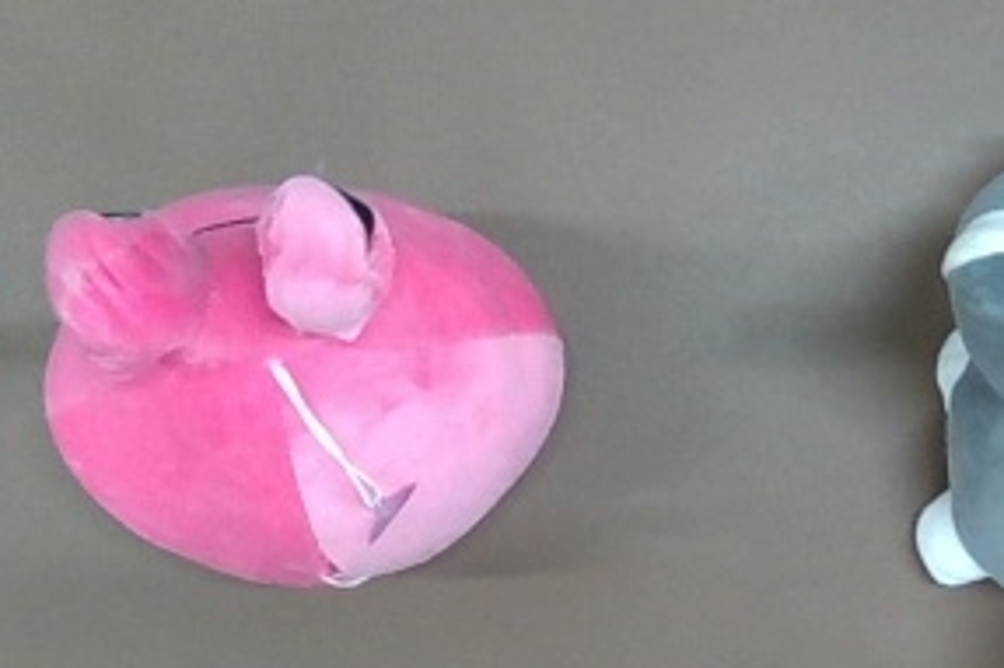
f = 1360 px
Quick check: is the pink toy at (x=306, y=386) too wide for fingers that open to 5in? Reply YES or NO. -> YES
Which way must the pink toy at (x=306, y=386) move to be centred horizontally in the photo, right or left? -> Right
